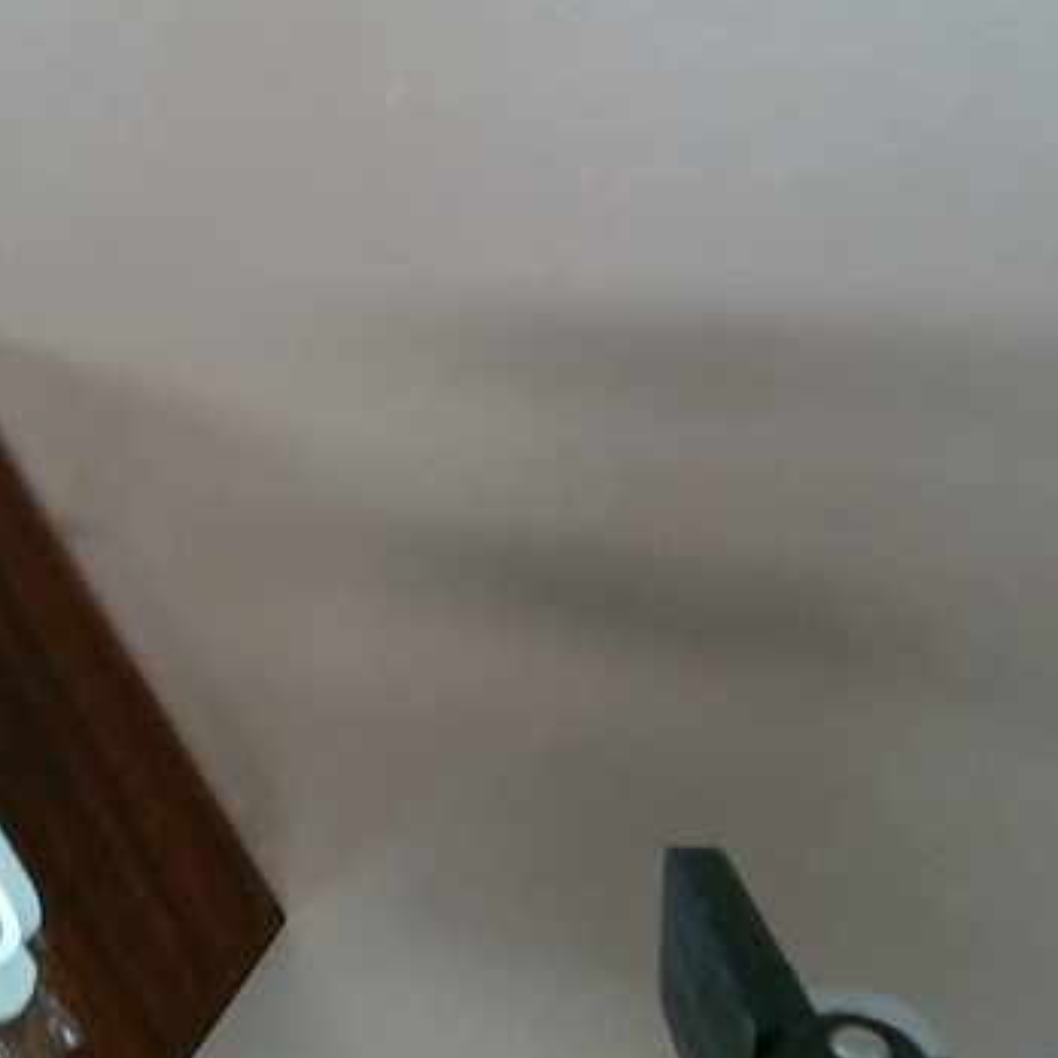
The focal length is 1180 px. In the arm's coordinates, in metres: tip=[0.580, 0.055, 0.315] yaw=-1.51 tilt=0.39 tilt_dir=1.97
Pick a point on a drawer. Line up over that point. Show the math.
Drawer: pixel (71, 703)
Where the gripper would land: (660, 334)
Offset right in the image ≈ -0.243 m
Offset up in the image ≈ -0.175 m
Image right, in the arm's axes = (cos(yaw), sin(yaw)) = (cos(-1.51), sin(-1.51)) = (0.061, -0.998)
Image up, in the arm's axes = (-sin(yaw), cos(yaw)) = (0.998, 0.061)
Move = offset right × image right + offset up × image up = -0.243 × (0.061, -0.998) + (-0.175) × (0.998, 0.061) = (-0.189, 0.232) m
Goal = tip + move = (0.580, 0.055) + (-0.189, 0.232) = (0.391, 0.287) m
Length of the move = √((-0.189)² + 0.232²) = 0.299 m
Lined up to begin with (within 0.02 m)? 0.299 ≥ 0.02, so no
